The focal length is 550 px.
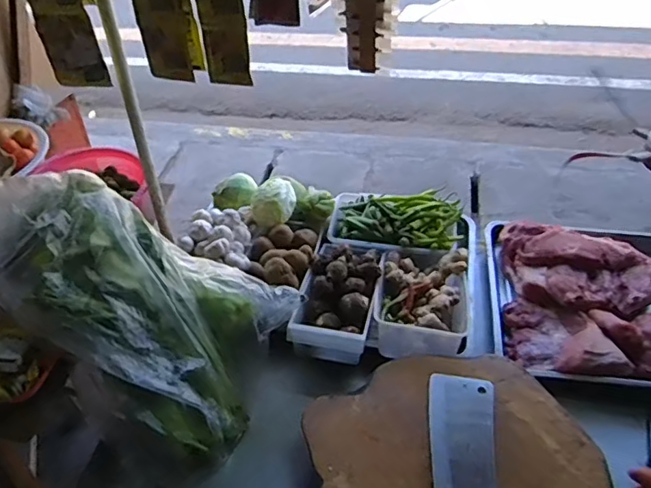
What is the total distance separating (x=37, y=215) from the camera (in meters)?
0.746

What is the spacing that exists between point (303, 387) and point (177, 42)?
0.575 meters

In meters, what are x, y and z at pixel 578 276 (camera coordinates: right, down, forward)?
(0.477, 0.061, 1.046)

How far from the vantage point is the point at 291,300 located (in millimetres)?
905

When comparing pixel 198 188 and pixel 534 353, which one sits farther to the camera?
pixel 198 188

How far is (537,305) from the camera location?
1039 millimetres

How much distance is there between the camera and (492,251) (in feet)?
3.776

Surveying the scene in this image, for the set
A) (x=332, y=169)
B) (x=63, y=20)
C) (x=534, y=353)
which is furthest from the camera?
(x=332, y=169)

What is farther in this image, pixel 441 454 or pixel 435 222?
pixel 435 222

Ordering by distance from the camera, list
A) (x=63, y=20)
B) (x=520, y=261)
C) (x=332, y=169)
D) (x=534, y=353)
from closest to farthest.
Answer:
(x=63, y=20)
(x=534, y=353)
(x=520, y=261)
(x=332, y=169)

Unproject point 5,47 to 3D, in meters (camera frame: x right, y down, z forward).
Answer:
(-0.730, -0.449, 1.239)

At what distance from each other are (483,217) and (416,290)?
1566 millimetres

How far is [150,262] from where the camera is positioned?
827mm

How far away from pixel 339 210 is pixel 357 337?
38.1cm

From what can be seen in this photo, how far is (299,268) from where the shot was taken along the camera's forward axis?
1.000 meters

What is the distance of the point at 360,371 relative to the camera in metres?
0.946

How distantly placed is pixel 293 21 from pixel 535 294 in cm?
67.1

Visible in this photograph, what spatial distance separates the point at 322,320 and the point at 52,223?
1.468 ft

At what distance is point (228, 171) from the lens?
9.175 feet

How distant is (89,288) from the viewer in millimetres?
757

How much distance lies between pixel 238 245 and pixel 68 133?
31.75 inches

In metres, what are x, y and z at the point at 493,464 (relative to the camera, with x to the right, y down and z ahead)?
(0.228, 0.301, 0.754)

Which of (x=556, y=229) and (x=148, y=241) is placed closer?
(x=148, y=241)
